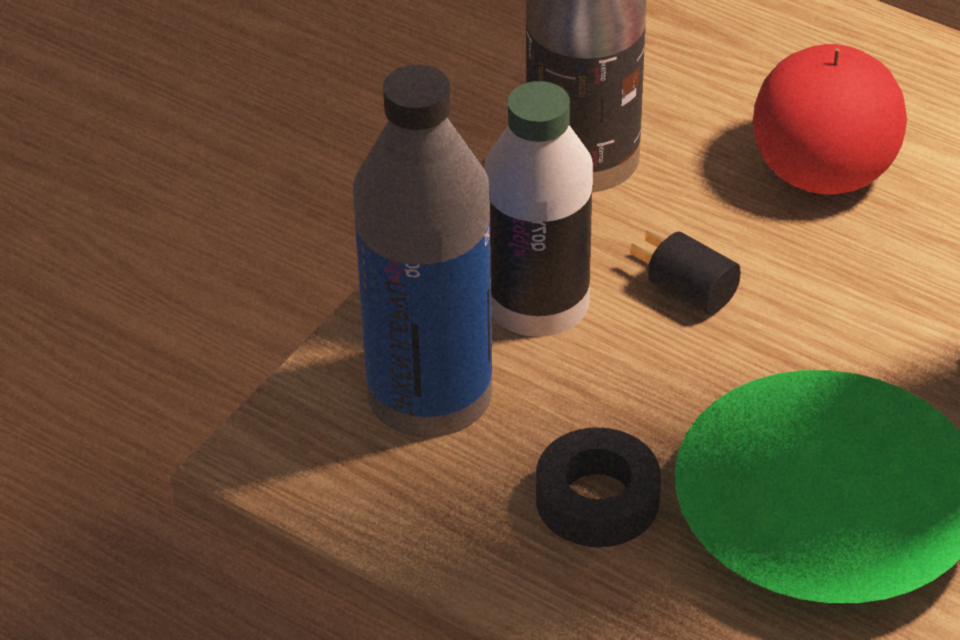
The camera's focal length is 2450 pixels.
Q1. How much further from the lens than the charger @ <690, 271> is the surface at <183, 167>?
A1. 1.51m.

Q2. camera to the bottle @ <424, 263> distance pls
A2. 1.13m.

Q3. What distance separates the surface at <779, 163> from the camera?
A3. 1.31m.

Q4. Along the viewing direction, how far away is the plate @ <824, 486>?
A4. 1.18m.

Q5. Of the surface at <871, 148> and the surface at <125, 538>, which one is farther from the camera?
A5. The surface at <125, 538>.

